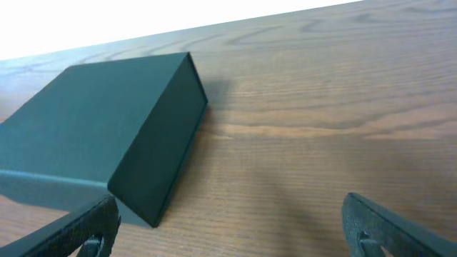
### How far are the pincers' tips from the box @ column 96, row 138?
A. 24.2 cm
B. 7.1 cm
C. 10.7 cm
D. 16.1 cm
D. 16.1 cm

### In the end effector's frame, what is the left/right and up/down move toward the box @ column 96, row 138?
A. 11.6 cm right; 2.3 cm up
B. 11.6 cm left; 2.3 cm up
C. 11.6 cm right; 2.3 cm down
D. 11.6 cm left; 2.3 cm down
D. 11.6 cm left; 2.3 cm down

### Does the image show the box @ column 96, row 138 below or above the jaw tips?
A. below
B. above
B. above

